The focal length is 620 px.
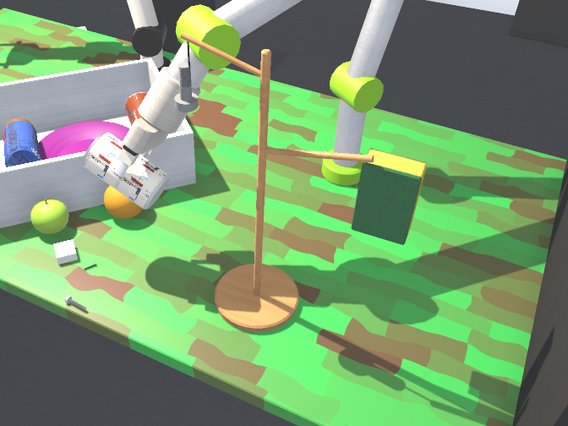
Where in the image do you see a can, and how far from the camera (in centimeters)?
(135, 177), 92.3 centimeters

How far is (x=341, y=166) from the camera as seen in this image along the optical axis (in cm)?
122.6

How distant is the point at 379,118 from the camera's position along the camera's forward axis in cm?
142.3

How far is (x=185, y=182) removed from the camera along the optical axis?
121.0 cm

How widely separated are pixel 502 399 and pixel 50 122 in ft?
3.366

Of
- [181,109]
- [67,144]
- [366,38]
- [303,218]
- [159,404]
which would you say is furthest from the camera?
[159,404]

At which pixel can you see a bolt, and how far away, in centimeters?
[185,95], 79.7 centimeters

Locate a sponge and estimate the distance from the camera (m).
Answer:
[388,196], 0.778 m

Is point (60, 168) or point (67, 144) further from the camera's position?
point (67, 144)

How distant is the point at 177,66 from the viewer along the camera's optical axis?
2.868ft

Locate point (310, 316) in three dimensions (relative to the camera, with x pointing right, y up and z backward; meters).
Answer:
(0.042, -0.164, -0.992)

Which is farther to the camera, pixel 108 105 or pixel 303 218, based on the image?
pixel 108 105

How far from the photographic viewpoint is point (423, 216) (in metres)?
1.183

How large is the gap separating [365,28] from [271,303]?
1.602ft

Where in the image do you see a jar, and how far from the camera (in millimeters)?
(20, 143), 1136 millimeters

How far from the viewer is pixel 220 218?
1.149m

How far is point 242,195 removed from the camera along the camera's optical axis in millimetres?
1200

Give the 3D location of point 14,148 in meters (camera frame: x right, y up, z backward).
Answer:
(-0.497, 0.119, -1.124)

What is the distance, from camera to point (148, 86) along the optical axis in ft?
4.489

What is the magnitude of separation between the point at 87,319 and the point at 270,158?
0.515 metres

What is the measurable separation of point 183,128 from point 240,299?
1.175 ft
